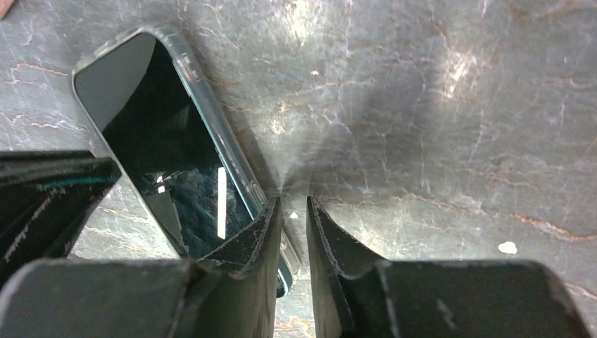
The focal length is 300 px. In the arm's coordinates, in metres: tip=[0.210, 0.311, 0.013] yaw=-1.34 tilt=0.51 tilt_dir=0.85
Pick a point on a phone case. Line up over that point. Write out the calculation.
Phone case: at (187, 66)
Where the gripper would land: (296, 199)
Error right in the picture ≈ -0.045 m
Error up in the picture ≈ 0.064 m
Picture right, in the arm's axes = (cos(yaw), sin(yaw)) = (cos(-1.34), sin(-1.34)) = (0.229, -0.973)
Picture up, in the arm's axes = (-sin(yaw), cos(yaw)) = (0.973, 0.229)
Move = error right · picture right + error up · picture up = -0.045 · (0.229, -0.973) + 0.064 · (0.973, 0.229) = (0.052, 0.058) m
New position = tip + move = (0.210, 0.311) + (0.052, 0.058) = (0.262, 0.369) m
Length of the move = √(0.052² + 0.058²) = 0.078 m
Lined up before the move (within 0.02 m)? 0.078 ≥ 0.02, so no
